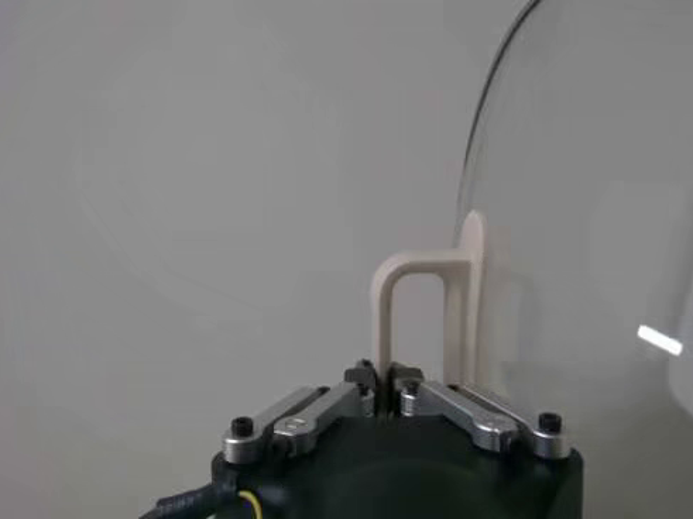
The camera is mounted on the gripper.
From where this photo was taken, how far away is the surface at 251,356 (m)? About 0.603 m.
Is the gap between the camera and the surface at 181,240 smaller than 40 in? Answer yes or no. Yes.
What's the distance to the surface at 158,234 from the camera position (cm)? About 57.2 cm.
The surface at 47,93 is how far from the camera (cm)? About 53.9 cm.
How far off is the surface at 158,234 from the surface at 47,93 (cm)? About 20.0 cm.
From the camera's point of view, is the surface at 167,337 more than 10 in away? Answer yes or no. Yes.
